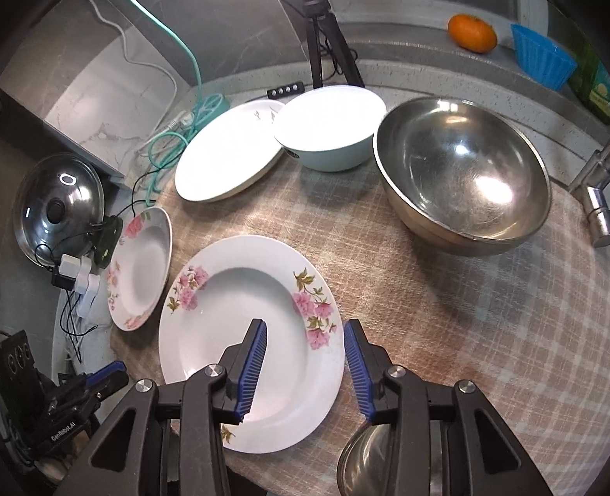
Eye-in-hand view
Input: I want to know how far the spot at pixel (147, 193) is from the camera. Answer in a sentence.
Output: That's 40.0 cm.
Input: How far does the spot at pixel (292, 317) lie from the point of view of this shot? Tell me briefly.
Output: Roughly 18.9 cm from the viewpoint.
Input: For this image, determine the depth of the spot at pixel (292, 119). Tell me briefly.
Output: Looks like 21.3 cm.
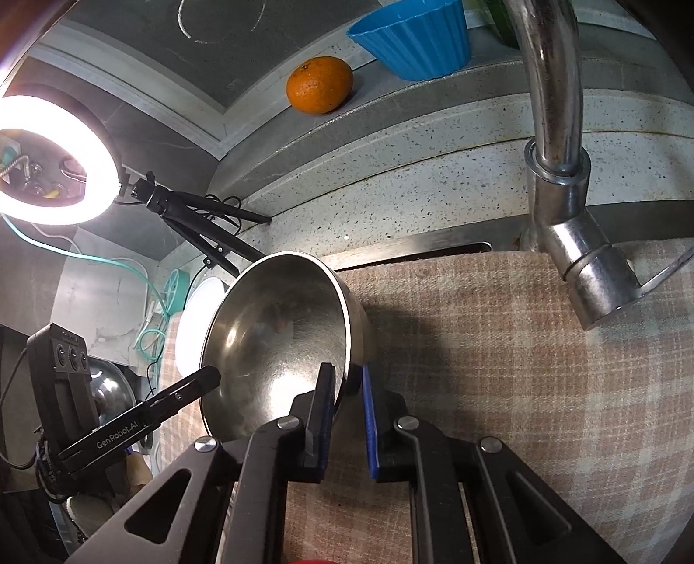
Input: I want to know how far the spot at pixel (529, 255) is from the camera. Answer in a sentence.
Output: That's 14.3 cm.
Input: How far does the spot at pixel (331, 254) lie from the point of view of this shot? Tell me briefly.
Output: Roughly 29.1 cm from the viewpoint.
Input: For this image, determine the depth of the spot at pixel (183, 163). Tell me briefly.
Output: Looks like 36.7 cm.
